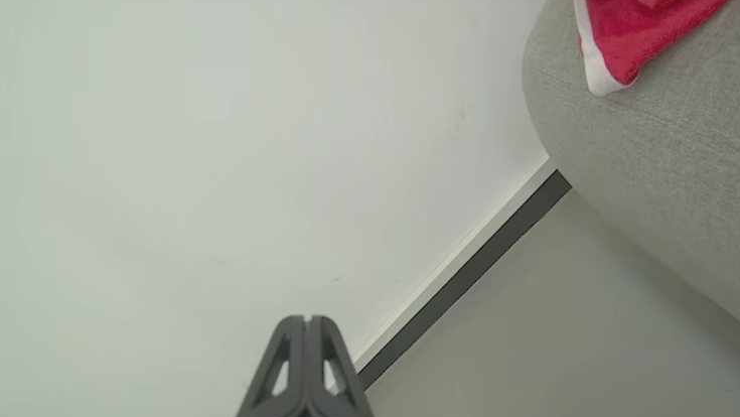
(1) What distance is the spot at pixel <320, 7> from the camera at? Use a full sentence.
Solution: In this image, the depth of the spot at pixel <320, 7> is roughly 61.7 cm.
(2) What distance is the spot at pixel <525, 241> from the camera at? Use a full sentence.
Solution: In this image, the depth of the spot at pixel <525, 241> is roughly 79.0 cm.
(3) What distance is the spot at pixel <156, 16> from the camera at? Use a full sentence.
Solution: In this image, the depth of the spot at pixel <156, 16> is roughly 58.5 cm.
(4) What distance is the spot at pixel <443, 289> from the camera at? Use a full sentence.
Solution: In this image, the depth of the spot at pixel <443, 289> is roughly 80.2 cm.
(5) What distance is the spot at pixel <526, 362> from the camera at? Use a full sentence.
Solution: In this image, the depth of the spot at pixel <526, 362> is roughly 65.6 cm.
